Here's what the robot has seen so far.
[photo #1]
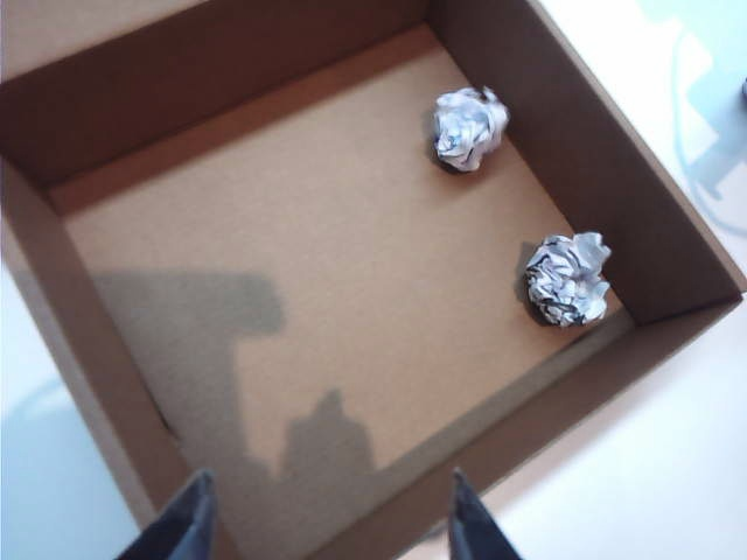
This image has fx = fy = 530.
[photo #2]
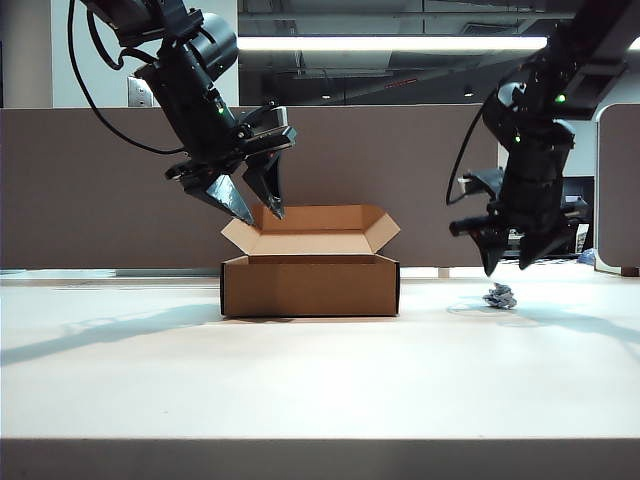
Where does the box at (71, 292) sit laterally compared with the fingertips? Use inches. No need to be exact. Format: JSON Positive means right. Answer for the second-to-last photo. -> {"right_in": -4}
